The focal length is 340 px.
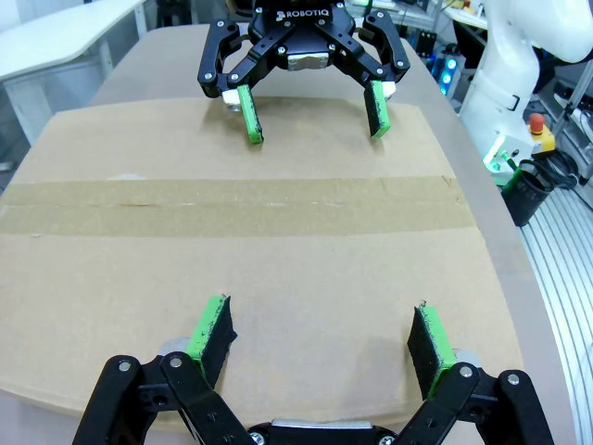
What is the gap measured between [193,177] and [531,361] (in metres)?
0.327

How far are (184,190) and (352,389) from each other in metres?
0.145

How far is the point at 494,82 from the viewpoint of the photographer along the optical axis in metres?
0.486

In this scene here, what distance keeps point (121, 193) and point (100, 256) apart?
0.047 meters

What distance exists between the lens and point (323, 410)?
12.6 cm

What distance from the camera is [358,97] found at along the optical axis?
0.465 meters

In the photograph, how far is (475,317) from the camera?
0.497 ft

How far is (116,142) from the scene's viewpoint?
223 mm

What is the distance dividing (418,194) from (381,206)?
0.029 meters

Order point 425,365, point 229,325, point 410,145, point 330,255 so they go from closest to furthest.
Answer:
point 425,365 < point 229,325 < point 330,255 < point 410,145

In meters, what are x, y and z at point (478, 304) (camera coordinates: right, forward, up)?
(0.095, 0.156, -0.040)

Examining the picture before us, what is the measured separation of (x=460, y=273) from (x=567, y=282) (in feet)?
1.604

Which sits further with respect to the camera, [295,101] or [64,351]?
[295,101]

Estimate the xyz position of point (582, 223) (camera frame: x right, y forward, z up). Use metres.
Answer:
(0.621, 0.542, 0.008)

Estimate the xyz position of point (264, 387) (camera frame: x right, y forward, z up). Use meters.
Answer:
(-0.013, 0.130, -0.067)

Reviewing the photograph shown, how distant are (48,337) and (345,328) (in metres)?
0.150

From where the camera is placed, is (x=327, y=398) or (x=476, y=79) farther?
(x=476, y=79)

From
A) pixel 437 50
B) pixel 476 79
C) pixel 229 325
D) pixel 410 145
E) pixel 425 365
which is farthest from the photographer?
pixel 437 50

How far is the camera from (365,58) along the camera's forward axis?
0.753ft

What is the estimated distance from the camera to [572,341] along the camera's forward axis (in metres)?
0.384

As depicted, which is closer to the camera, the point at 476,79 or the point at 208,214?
the point at 208,214

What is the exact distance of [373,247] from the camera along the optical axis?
0.579 ft

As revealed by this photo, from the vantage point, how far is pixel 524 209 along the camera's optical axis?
0.505 meters
